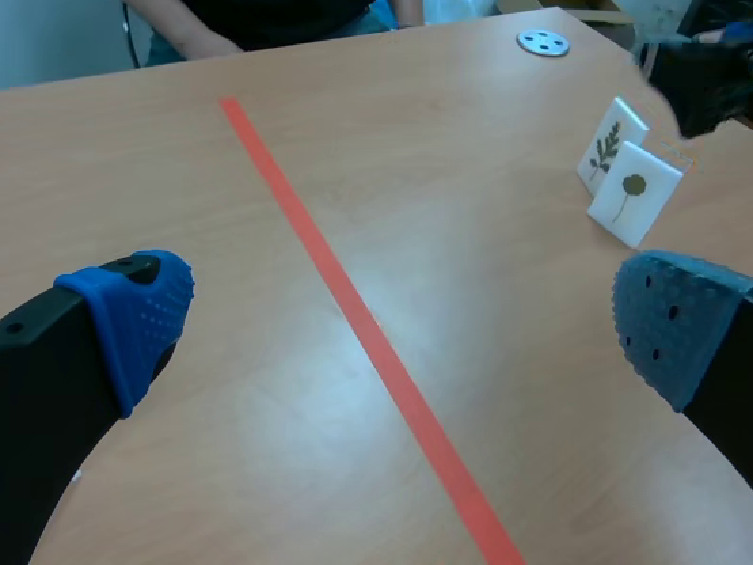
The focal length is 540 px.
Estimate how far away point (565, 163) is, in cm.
55.7
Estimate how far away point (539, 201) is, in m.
0.513
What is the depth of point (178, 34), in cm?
80.9
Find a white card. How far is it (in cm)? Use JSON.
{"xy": [642, 181], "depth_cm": 45.8}
